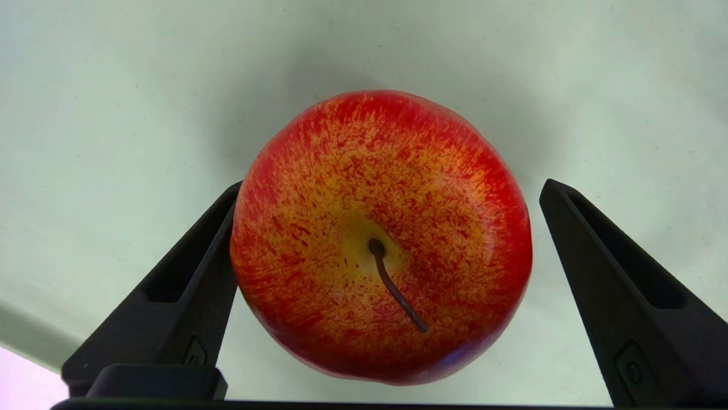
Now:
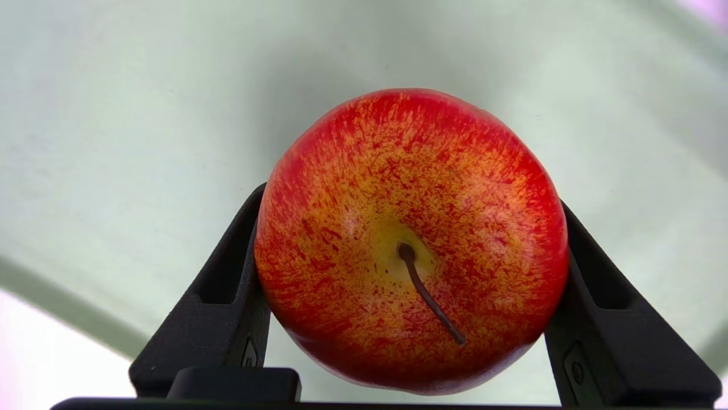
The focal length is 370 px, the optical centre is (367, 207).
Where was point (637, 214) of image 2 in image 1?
[686, 223]
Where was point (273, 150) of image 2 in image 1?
[255, 149]
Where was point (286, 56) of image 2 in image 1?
[267, 33]
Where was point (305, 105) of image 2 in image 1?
[291, 94]
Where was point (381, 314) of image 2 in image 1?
moved
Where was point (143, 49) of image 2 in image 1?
[88, 25]
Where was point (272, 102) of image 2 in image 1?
[251, 90]
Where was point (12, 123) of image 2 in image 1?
out of view
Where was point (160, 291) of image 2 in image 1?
hidden
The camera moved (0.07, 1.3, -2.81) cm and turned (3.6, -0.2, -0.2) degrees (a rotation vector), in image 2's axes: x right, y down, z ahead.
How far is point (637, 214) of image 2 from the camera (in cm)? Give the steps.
Match in image 1: (686, 223)
Lens distortion: small
With the camera's turn undone = (686, 223) rotated by (-3.6, 0.2, 0.2) degrees = (690, 248)
Shift in x = 690 - 637 = 53 px
Pixels from centre = 690 - 367 = 323 px
Depth = (focal length × move right - pixels from centre × move ahead) / shift = (370 × 0.07 - 323 × (-2.81)) / 53 = (25.9 - (-907.63)) / 53 = 933.53 / 53 = 17.6 cm
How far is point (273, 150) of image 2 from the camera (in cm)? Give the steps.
Match in image 1: (255, 149)
Lens distortion: small
With the camera's turn undone = (255, 149) rotated by (-3.6, 0.2, 0.2) degrees = (257, 172)
Shift in y = 172 - 150 = 22 px
Pixels from centre = 172 - 207 = -35 px
Depth = (focal length × move down - pixels from centre × move ahead) / shift = (370 × 1.3 - (-35) × (-2.81)) / 22 = (481 - 98.35) / 22 = 382.65 / 22 = 17.4 cm
